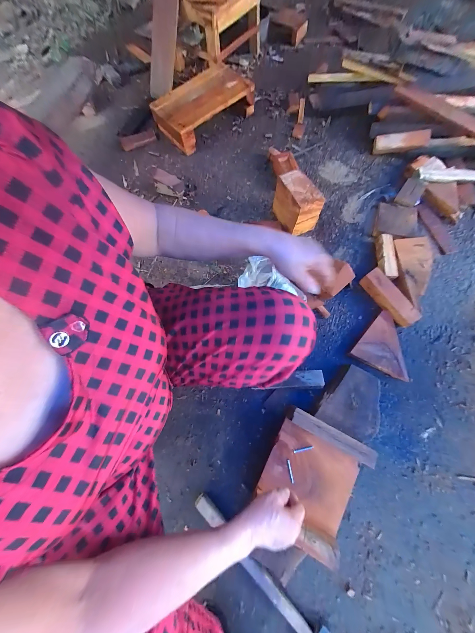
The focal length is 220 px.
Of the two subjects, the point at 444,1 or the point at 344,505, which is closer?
the point at 344,505

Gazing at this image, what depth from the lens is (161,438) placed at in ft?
1.992

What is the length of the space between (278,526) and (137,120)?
157.7cm

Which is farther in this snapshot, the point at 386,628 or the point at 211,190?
the point at 211,190

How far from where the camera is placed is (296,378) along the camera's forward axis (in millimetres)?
583

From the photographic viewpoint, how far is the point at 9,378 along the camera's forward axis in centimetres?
15.8

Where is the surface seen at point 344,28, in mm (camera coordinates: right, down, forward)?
(599, -1613, 1219)

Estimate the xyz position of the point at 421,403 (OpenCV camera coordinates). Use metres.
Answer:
(0.514, 0.244, 0.608)

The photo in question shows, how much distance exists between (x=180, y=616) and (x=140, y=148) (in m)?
1.360

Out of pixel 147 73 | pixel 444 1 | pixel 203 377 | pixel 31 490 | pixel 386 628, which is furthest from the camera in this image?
pixel 444 1

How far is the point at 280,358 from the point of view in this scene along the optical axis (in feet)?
0.859

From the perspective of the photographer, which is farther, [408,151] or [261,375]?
[408,151]

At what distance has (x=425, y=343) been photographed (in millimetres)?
654

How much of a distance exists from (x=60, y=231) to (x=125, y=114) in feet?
4.536

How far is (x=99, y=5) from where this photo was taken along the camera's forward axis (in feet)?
4.850

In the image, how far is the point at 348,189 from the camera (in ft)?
2.742

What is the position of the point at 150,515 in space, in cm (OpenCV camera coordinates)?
(-13.1, 30.0, 32.8)

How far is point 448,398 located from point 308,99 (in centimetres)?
132.0

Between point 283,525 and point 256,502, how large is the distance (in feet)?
0.154

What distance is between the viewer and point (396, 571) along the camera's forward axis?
0.513 metres

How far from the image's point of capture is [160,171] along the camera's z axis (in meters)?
0.817

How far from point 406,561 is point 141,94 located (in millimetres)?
2003

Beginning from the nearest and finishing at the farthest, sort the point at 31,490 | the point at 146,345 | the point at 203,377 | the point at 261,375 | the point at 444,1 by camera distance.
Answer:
the point at 31,490 → the point at 146,345 → the point at 261,375 → the point at 203,377 → the point at 444,1
